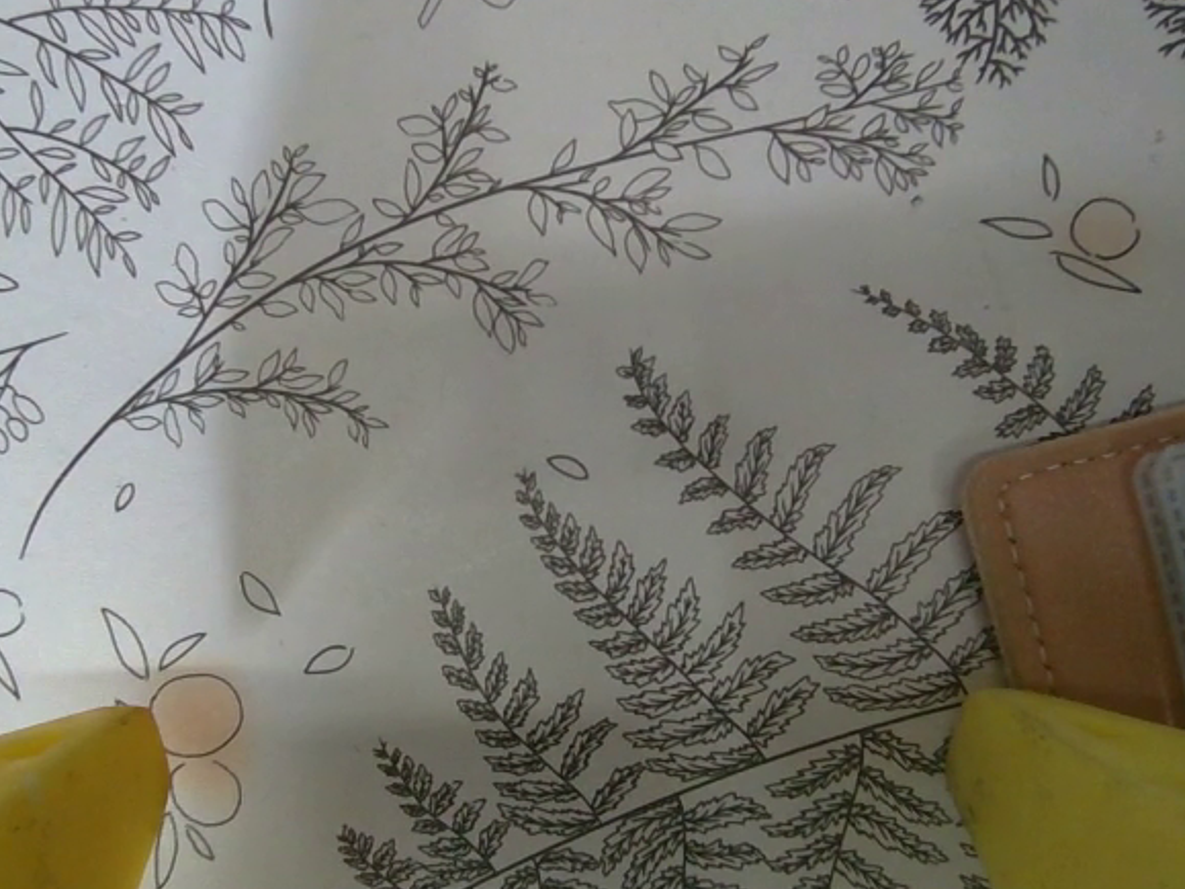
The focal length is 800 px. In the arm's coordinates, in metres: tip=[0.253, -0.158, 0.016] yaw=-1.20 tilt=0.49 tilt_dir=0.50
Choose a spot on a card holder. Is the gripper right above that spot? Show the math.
Card holder: at (1079, 578)
Going straight down, the gripper lands at: (560, 726)
Error right in the image: about 0.058 m
Error up in the image: about 0.018 m
Image right, in the arm's axes = (cos(yaw), sin(yaw)) = (cos(-1.20), sin(-1.20)) = (0.362, -0.932)
Image up, in the arm's axes = (-sin(yaw), cos(yaw)) = (0.932, 0.362)
Move = error right * image right + error up * image up = 0.058 * (0.362, -0.932) + 0.018 * (0.932, 0.362) = (0.038, -0.048) m
Goal = tip + move = (0.253, -0.158) + (0.038, -0.048) = (0.291, -0.206) m
Distance to move = sqrt(0.038^2 + (-0.048)^2) = 0.061 m
Lined up (within 0.02 m)? 0.061 >= 0.02, so no
